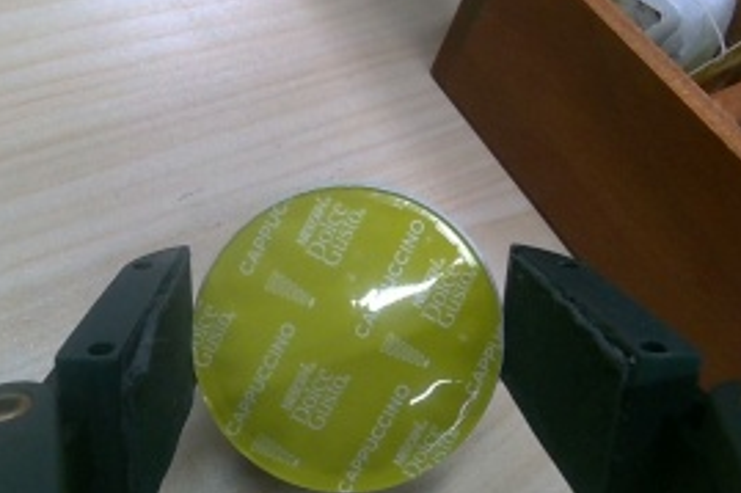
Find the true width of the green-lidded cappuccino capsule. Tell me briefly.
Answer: To fit around the green-lidded cappuccino capsule, the fingers should spread 4.8 cm.
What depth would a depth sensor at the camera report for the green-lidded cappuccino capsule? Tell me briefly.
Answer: Along the camera's viewing axis, the green-lidded cappuccino capsule is 9.2 cm out.
